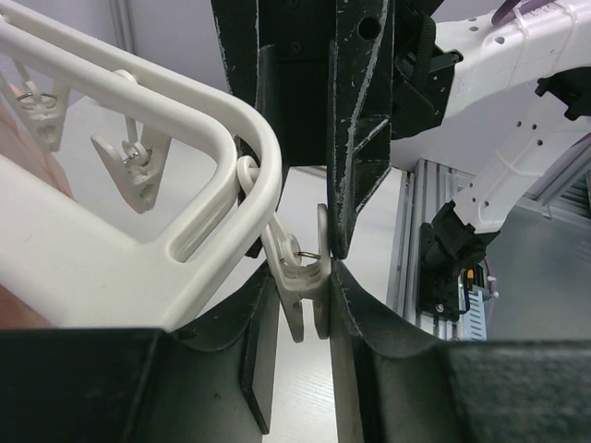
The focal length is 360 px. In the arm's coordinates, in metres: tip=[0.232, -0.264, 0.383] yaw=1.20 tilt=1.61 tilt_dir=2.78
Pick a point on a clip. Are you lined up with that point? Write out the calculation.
Clip: at (305, 291)
Spot straight below the gripper: (302, 268)
Gap right in the picture ≈ -0.002 m
Gap up in the picture ≈ -0.021 m
Picture right, in the arm's axes = (cos(yaw), sin(yaw)) = (cos(1.20), sin(1.20)) = (0.362, 0.932)
Picture up, in the arm's axes = (-sin(yaw), cos(yaw)) = (-0.932, 0.362)
Move = gap right × picture right + gap up × picture up = -0.002 × (0.362, 0.932) + (-0.021) × (-0.932, 0.362) = (0.019, -0.009) m
New position = tip + move = (0.232, -0.264) + (0.019, -0.009) = (0.251, -0.273) m
Length of the move = √(0.019² + (-0.009)²) = 0.021 m
Lined up (within 0.02 m)? 0.021 ≥ 0.02, so no
